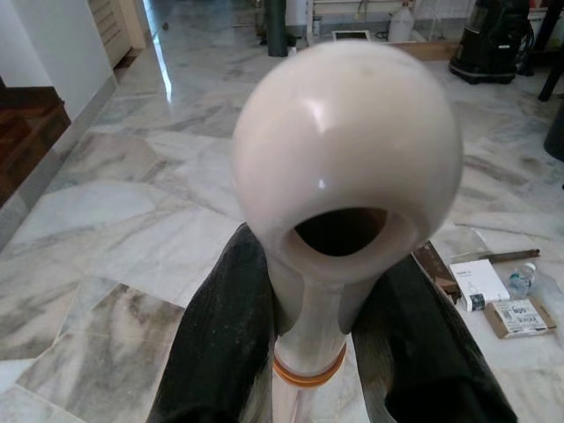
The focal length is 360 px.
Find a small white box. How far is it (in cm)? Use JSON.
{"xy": [482, 288], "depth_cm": 91.2}
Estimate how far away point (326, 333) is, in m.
0.080
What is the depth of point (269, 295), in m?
0.068
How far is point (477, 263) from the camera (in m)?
0.969
